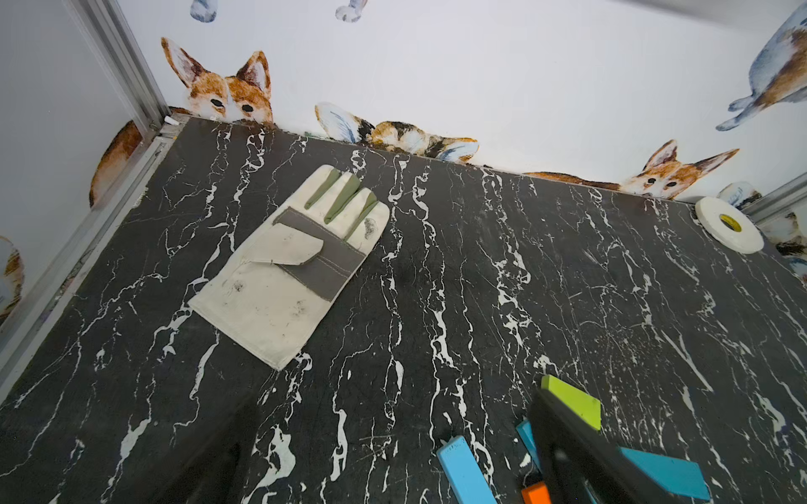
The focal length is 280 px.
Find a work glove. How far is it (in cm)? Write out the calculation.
Pixel: (267, 300)
Opposite edges: (232, 339), (369, 189)
Apparent size = sqrt((369 - 232)^2 + (339 - 189)^2) = 203 px
Real size: about 24.1 cm
Depth = focal length * real size / apparent size = 280 * 24.1 / 203 = 33.2 cm
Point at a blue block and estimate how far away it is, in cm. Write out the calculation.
Pixel: (460, 468)
Opposite edges: (450, 483), (479, 468)
Apparent size = sqrt((479 - 450)^2 + (483 - 468)^2) = 33 px
Real size: about 3.0 cm
Depth = focal length * real size / apparent size = 280 * 3.0 / 33 = 25.5 cm
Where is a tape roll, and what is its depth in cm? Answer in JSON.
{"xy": [724, 221], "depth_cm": 54.8}
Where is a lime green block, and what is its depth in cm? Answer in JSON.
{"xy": [578, 397], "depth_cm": 31.0}
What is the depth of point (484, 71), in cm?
41.5
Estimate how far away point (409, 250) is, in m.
0.388
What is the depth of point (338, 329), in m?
0.316
